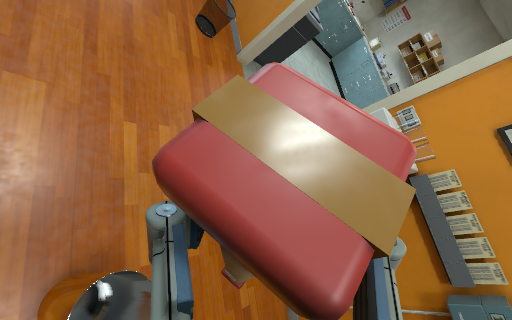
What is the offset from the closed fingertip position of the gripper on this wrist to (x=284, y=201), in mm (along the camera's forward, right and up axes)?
(-63, 0, 11)

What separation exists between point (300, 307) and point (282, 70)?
80 millimetres

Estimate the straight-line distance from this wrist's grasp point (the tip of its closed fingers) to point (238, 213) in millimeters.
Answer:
68

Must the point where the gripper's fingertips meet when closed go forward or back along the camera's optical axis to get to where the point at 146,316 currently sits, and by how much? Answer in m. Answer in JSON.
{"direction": "forward", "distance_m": 0.505}

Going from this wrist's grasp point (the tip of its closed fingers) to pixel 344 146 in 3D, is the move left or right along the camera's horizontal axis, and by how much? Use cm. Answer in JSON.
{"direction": "right", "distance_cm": 2.1}

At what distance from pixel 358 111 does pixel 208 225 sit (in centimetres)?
6.7

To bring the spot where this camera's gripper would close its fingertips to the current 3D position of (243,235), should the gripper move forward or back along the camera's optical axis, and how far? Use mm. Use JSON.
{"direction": "back", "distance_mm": 67}

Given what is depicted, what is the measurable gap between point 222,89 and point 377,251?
0.070 m

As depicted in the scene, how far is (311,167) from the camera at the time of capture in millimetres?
68

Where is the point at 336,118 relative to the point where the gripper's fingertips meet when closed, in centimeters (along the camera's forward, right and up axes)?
(-4.6, 2.1, 3.7)

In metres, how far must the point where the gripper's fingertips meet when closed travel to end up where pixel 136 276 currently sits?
0.710

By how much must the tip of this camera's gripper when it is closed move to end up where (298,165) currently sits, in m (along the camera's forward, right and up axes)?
(-0.057, 0.005, 0.020)

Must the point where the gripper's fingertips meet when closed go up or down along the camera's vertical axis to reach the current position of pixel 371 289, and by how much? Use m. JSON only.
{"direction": "down", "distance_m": 0.019}

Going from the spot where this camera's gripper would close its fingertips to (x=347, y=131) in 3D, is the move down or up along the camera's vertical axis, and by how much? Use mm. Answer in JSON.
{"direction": "up", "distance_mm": 32}

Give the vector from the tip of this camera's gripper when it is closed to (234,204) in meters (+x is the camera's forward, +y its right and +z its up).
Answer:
(-0.065, -0.014, 0.010)

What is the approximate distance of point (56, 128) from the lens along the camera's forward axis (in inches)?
38.47

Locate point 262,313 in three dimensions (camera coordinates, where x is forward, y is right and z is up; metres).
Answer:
(1.444, 0.042, -1.001)

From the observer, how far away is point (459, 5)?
418.2 cm

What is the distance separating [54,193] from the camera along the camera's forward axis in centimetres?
90.0

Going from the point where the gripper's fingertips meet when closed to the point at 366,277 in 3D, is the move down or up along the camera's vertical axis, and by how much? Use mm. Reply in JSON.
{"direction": "down", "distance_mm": 20}
